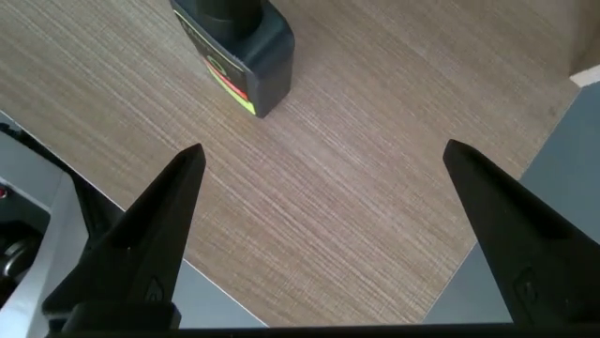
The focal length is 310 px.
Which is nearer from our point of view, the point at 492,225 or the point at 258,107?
the point at 492,225

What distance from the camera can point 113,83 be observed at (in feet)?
0.798

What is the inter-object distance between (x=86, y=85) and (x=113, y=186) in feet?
0.271

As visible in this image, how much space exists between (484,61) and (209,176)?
0.829ft

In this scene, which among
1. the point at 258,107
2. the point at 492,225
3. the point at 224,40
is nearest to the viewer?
the point at 492,225

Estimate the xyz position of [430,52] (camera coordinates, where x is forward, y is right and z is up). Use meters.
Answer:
(0.261, 0.112, 0.099)

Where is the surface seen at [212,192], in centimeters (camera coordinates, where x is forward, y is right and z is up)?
(24.0, -6.8, -2.0)

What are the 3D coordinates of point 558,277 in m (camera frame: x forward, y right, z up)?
(0.068, 0.058, -0.025)

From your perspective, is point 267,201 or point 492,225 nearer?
point 492,225

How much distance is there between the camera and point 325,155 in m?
0.251

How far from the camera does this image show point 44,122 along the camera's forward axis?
0.234m

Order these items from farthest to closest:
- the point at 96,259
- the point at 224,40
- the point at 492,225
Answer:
1. the point at 224,40
2. the point at 492,225
3. the point at 96,259

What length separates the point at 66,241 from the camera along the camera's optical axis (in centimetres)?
75.9

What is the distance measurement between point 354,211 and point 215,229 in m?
0.112

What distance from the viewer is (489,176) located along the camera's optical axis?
9.6 cm

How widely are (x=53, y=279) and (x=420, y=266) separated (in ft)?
2.909

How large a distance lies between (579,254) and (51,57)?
0.325 meters

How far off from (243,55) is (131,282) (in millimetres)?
120

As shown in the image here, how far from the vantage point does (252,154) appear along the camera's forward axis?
0.246m

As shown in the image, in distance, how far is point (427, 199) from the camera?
258mm

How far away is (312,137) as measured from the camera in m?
0.251

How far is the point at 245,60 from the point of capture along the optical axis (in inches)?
6.10

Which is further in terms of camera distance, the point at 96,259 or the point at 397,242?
the point at 397,242
